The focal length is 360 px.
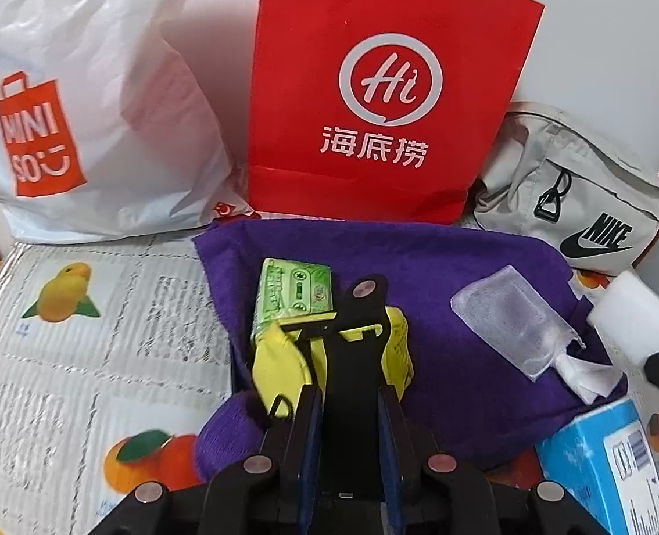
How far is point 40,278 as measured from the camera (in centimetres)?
25.6

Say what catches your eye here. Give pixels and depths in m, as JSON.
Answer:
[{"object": "green cassette-print packet", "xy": [295, 297], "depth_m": 0.250}, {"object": "purple towel", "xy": [475, 361], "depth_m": 0.270}, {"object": "small translucent drawstring sachet", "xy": [513, 326], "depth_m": 0.287}, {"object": "white barcode label", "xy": [620, 474], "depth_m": 0.153}]

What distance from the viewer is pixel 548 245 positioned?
35.4 cm

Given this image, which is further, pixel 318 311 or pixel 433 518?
pixel 318 311

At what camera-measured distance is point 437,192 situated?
344 mm

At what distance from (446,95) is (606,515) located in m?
0.346

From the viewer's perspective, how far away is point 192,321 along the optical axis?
259mm

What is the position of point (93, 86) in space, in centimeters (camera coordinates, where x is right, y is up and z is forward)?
(-15.1, 12.0, 17.0)

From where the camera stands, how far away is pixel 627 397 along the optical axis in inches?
7.91

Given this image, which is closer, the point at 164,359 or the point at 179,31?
the point at 164,359

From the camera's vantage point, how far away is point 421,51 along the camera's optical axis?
244 millimetres

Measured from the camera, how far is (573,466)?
6.90 inches

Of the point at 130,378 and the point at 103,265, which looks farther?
the point at 103,265

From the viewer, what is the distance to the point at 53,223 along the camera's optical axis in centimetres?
25.4

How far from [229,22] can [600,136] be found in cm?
43.4

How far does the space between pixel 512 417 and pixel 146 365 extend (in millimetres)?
279

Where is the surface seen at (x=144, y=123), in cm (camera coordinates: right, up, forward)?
(-13.0, 10.4, 21.4)

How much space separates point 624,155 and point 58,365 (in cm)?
66.3
